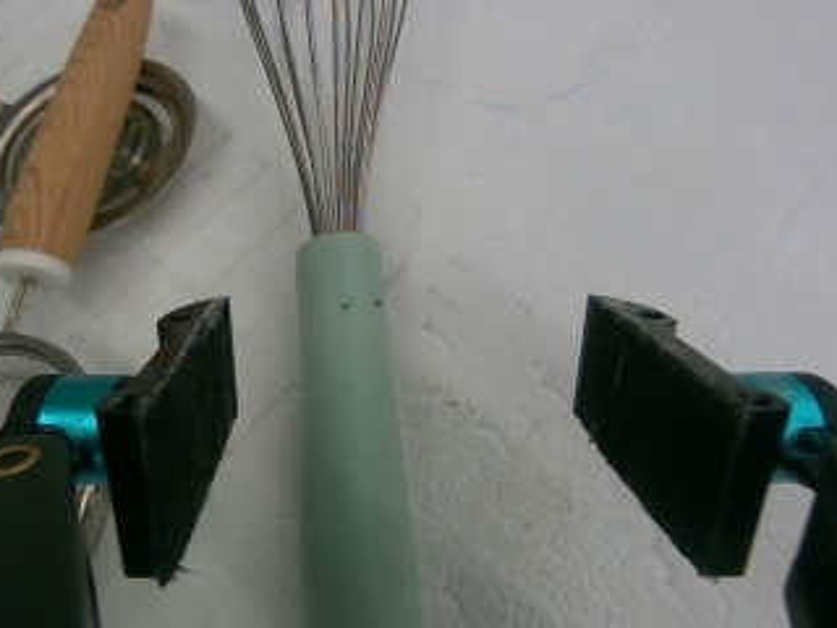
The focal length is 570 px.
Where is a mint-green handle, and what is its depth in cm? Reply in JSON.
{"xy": [357, 522], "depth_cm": 11.4}
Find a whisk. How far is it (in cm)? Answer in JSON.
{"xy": [330, 77], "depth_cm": 19.7}
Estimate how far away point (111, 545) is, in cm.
12.8
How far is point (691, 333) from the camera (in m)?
0.143
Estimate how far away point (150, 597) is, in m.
0.131
